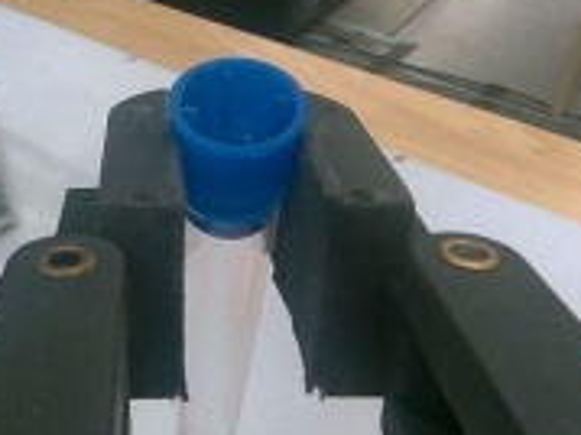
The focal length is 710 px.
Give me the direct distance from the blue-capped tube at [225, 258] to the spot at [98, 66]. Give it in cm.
40.4 centimeters.

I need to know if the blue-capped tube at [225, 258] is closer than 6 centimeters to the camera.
Nope.

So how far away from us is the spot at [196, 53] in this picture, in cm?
52.5 centimeters.

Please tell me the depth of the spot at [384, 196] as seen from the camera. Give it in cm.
7.9 centimeters.

